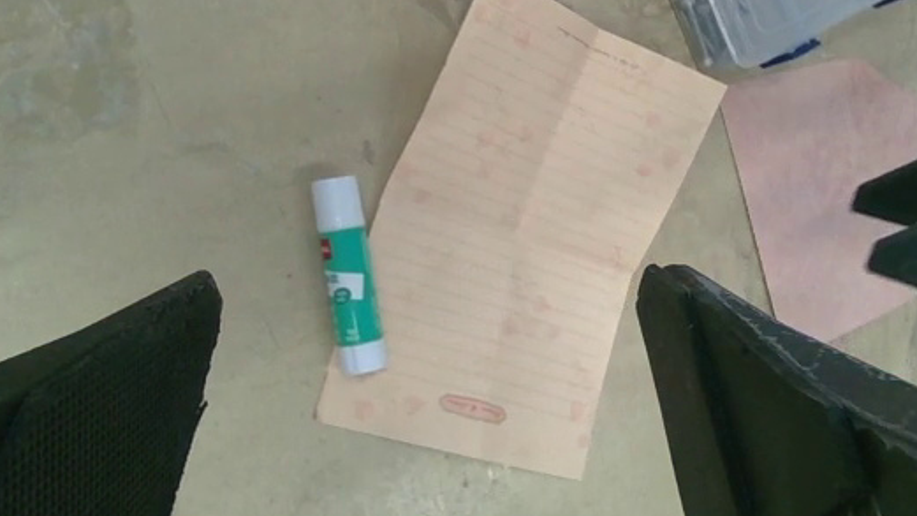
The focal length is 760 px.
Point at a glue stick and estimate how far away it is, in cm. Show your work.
Pixel: (333, 192)
Endpoints: (334, 179), (365, 373)
Span in the image = sqrt((365 - 334)^2 + (373 - 179)^2) = 196 px
True span: about 8.1 cm
Distance from the camera = focal length * true span / span in the image = 760 * 8.1 / 196 = 31.4 cm
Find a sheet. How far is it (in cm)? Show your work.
Pixel: (535, 178)
Endpoints: (440, 448), (596, 27)
Span in the image = sqrt((596 - 440)^2 + (448 - 27)^2) = 449 px
True span: about 20.7 cm
Distance from the camera = focal length * true span / span in the image = 760 * 20.7 / 449 = 35.0 cm
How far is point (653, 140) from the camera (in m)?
0.374
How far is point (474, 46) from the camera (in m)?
0.333
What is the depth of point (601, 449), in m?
0.373
